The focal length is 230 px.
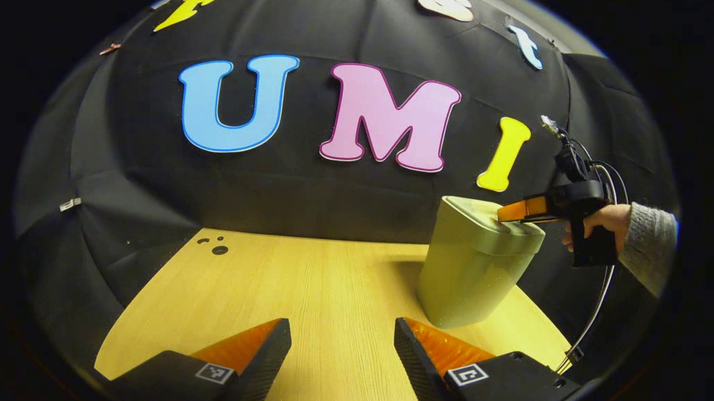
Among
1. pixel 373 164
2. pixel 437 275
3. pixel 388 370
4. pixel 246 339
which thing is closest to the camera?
pixel 246 339

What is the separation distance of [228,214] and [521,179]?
1.016m

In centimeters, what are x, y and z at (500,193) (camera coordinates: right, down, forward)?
(49.5, -4.0, 65.4)

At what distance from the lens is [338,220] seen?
0.672 metres

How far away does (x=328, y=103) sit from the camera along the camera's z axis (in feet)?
1.595

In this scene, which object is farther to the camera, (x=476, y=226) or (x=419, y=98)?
(x=419, y=98)

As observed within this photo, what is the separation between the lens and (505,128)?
54.8 centimetres

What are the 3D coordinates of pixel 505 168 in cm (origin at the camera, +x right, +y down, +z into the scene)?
(48.8, -13.2, 61.1)

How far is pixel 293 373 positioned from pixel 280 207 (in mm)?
495

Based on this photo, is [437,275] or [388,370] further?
[437,275]

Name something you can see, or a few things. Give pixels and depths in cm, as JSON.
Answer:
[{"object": "bin", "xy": [474, 266], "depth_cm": 34.1}, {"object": "tabletop", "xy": [310, 294], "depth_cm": 47.4}]

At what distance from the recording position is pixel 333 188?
0.608m

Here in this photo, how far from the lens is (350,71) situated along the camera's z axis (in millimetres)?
451

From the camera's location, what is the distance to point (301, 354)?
29.9cm

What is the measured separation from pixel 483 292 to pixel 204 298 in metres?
0.612

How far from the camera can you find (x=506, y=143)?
571 millimetres

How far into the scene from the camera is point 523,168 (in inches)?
24.78

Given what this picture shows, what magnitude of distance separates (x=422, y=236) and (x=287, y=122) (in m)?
0.564
